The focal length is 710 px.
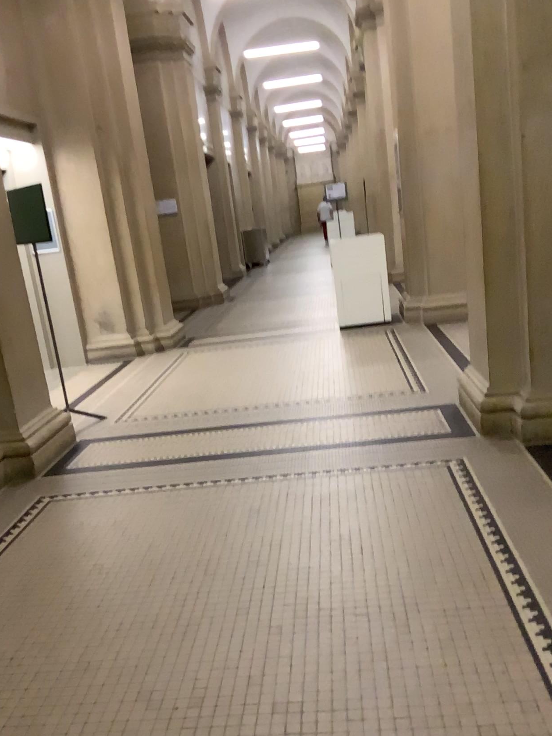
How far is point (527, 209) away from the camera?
3.76 m

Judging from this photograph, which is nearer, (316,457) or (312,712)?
(312,712)

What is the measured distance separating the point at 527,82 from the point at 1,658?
357 cm

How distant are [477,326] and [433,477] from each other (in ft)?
3.80

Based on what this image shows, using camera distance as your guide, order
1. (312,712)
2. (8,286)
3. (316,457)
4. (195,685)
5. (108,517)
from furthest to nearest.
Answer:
(8,286) > (316,457) > (108,517) > (195,685) > (312,712)

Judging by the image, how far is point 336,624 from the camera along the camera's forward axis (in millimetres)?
2450

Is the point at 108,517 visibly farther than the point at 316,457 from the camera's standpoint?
No

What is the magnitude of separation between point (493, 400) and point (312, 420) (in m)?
1.17

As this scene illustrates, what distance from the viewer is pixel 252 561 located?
2.97m

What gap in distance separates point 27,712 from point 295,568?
3.73 ft

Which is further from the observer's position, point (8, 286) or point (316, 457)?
point (8, 286)

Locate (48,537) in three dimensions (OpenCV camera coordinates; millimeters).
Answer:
(-1129, 841, 3462)

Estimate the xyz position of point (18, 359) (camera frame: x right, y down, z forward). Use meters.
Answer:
(-1.68, -0.05, 4.57)

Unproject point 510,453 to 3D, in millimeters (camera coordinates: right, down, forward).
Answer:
(1256, 462, 3810)

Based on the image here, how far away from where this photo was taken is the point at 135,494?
3.90m

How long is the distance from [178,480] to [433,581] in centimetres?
178

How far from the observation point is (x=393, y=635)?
235cm

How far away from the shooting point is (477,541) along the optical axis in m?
2.89

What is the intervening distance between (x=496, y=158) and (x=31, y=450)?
10.6 ft

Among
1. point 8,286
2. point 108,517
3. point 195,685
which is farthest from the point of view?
point 8,286

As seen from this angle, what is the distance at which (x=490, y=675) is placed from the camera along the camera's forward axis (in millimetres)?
2092

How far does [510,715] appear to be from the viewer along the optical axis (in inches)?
75.8

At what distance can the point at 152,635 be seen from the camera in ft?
8.27
